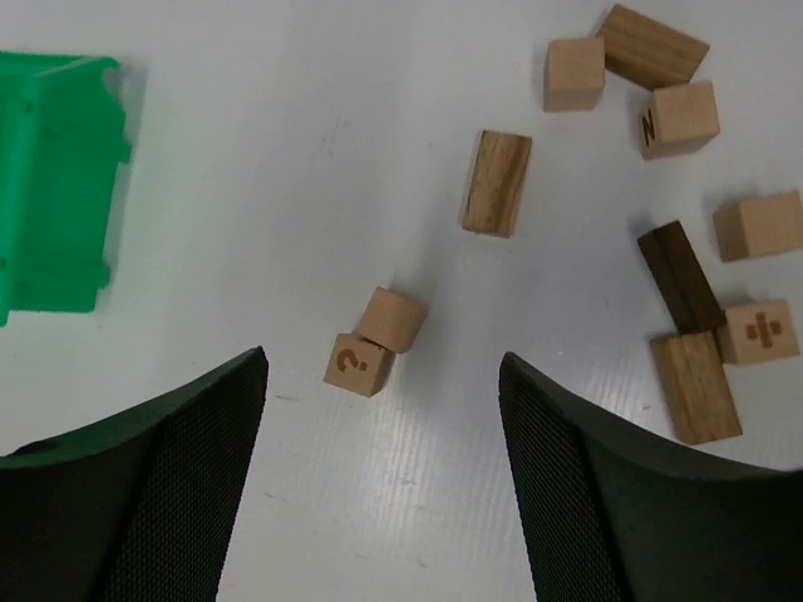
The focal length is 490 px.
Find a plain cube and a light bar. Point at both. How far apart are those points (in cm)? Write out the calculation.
Plain cube: pixel (392, 319), depth: about 28.2 cm
Light bar: pixel (497, 183), depth: about 28.9 cm
Gap in the image plane: about 10.1 cm
Depth gap = 28.9 - 28.2 = 0.7 cm
Straight-line distance = sqrt(gap in the image plane^2 + depth gap^2) = sqrt(10.1^2 + 0.7^2) = 10.1 cm
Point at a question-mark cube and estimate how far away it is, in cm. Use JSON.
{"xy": [360, 364], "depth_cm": 28.3}
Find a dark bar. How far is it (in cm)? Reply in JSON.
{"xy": [678, 276], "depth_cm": 25.8}
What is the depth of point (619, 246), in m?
0.290
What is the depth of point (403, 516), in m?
0.303
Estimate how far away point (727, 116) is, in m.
0.283
